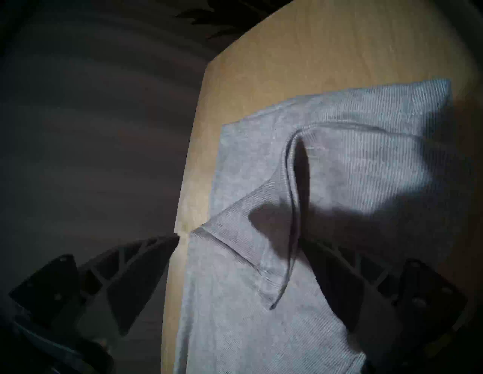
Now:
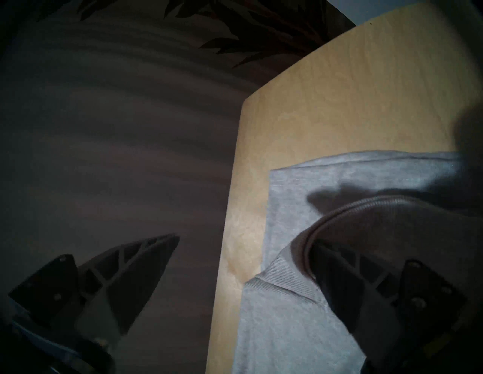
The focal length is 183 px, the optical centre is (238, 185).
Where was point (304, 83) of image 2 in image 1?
[258, 46]
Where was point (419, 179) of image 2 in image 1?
[334, 108]
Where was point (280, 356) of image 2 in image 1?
[219, 302]
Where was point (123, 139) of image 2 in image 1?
[87, 106]
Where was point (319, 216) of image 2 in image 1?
[258, 162]
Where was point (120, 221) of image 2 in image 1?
[80, 191]
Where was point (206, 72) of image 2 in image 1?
[178, 43]
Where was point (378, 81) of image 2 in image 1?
[315, 38]
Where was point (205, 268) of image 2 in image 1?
hidden
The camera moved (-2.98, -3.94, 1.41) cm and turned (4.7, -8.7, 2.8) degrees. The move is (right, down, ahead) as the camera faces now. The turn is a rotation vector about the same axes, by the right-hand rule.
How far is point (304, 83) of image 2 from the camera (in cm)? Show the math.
In image 1: (258, 46)
Lens distortion: too large to triangulate
Depth by eye ≈ 21.0 cm
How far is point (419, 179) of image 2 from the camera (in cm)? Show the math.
In image 1: (334, 108)
Lens distortion: too large to triangulate
Depth by eye ≈ 8.8 cm
